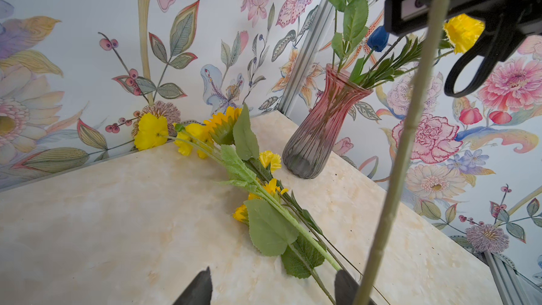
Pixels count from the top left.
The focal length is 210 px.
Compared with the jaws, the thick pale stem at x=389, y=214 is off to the right.
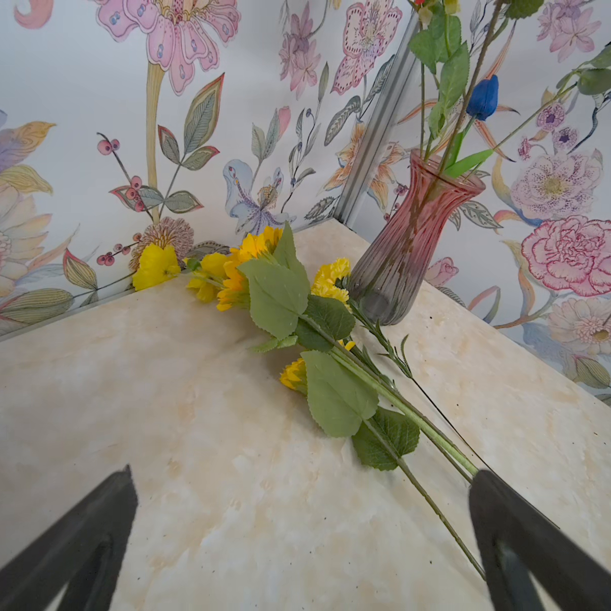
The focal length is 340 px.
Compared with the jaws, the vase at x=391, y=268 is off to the right.
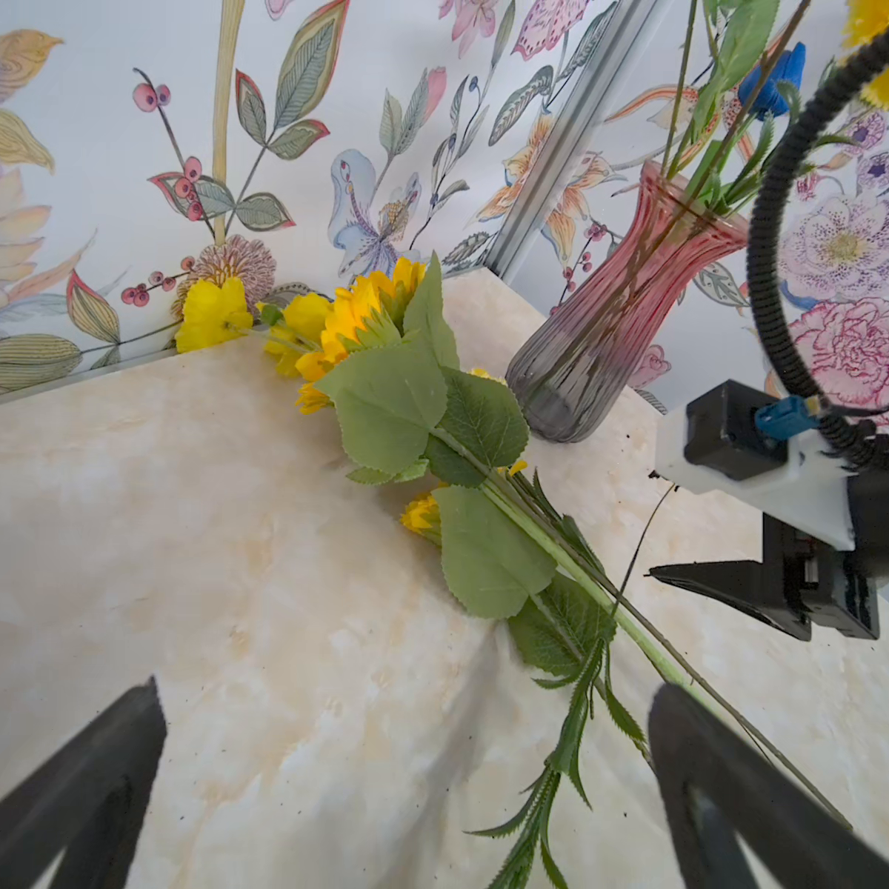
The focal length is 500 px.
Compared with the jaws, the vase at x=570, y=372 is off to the right.
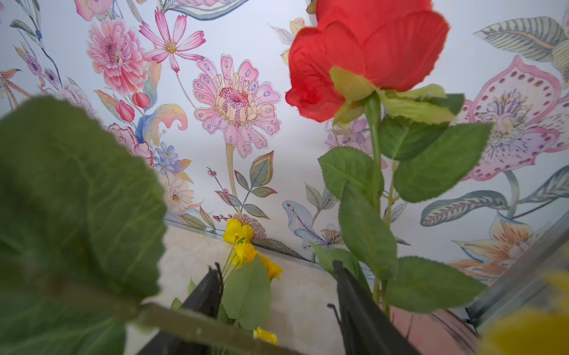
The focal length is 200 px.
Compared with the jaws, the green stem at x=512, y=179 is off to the right.
